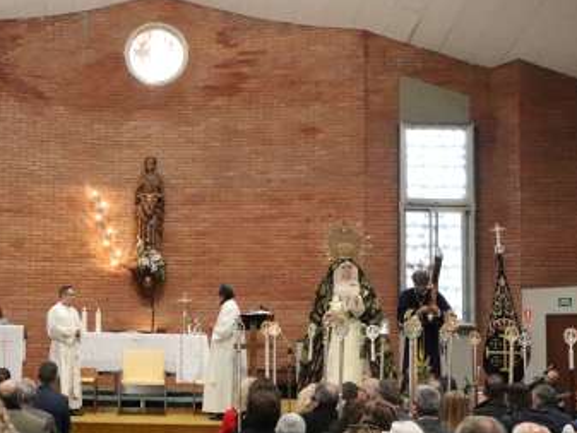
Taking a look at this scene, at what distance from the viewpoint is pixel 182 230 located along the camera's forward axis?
16.9m

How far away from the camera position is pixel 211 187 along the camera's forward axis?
17.1 meters

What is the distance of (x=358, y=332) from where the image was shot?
13.7m

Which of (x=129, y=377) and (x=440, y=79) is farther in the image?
(x=440, y=79)

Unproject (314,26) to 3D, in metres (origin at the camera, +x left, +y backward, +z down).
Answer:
(-0.38, -17.06, -2.87)

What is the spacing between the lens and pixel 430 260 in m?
16.9

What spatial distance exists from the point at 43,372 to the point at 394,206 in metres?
8.90

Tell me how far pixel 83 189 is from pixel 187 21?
3.06m

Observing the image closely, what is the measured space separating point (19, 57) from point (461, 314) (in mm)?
7677

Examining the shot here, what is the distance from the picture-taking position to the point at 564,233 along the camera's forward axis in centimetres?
1671

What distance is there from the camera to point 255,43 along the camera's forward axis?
56.3 ft

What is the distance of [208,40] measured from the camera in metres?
17.2

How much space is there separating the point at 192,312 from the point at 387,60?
4774 mm

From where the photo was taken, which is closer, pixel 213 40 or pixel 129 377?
pixel 129 377

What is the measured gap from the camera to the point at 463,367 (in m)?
16.9

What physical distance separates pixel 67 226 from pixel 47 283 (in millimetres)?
911

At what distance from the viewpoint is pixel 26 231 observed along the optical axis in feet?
54.1

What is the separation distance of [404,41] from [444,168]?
198 centimetres

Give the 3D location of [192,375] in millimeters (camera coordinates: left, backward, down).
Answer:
(1255, -14617, 2088)

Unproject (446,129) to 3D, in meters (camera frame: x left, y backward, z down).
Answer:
(-2.34, -17.24, -1.31)

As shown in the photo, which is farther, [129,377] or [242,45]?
[242,45]
